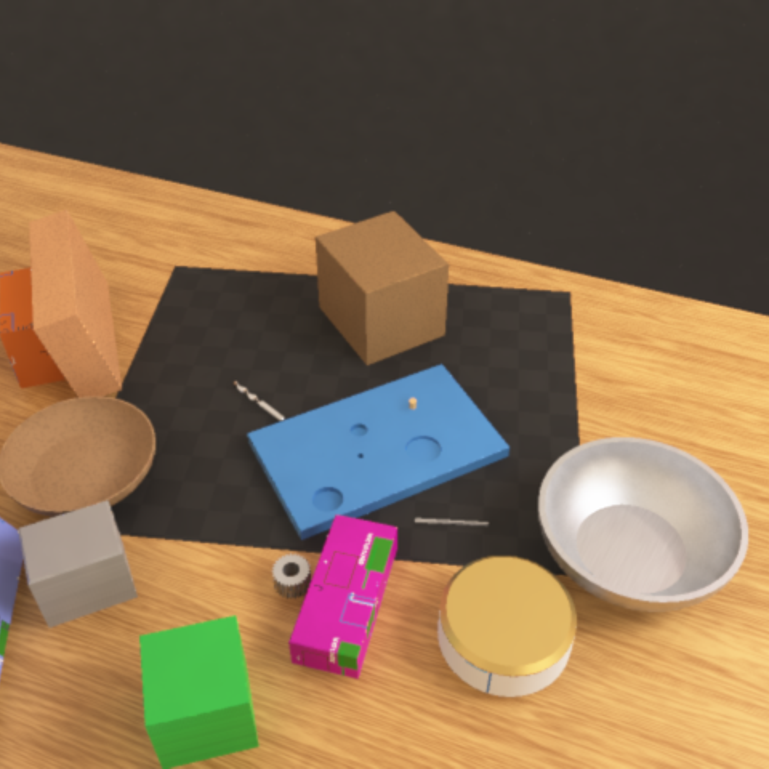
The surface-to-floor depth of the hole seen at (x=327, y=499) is 0.5 cm.
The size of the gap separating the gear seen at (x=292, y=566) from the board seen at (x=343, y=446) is 2.3 cm.
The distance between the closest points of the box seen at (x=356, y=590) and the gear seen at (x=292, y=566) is 0.6 cm.
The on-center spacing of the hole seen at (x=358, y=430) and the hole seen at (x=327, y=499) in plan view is 7.1 cm.
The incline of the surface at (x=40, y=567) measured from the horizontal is 1°.
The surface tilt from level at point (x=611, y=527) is 0°.
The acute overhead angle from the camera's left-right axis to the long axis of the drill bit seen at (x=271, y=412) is 44°.
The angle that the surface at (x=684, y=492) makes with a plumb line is 39°.
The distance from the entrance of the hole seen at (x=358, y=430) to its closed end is 0.5 cm.
